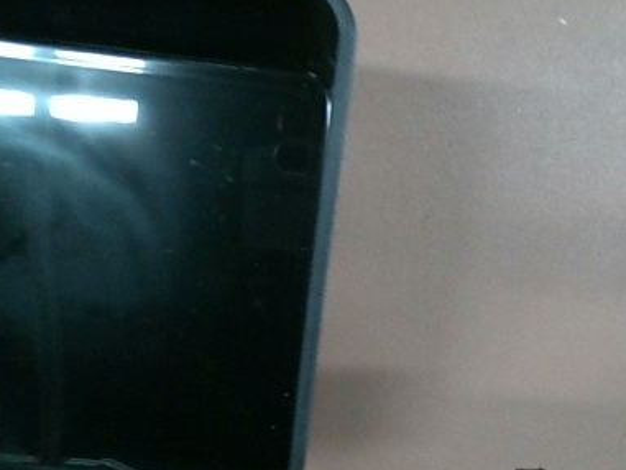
Say how far the spot at (23, 153) is from the spot at (174, 454). Use meters.
around 0.133 metres
depth from camera for the spot at (400, 127)
Use meters.
around 0.241 metres
I want to know how far the spot at (23, 153) is from the camera. Use meters.
around 0.250 metres
In this photo, does the spot at (559, 247) lie less than 0.4 metres from the point the shot was taken from? Write 1 for yes and 0 for no.
1
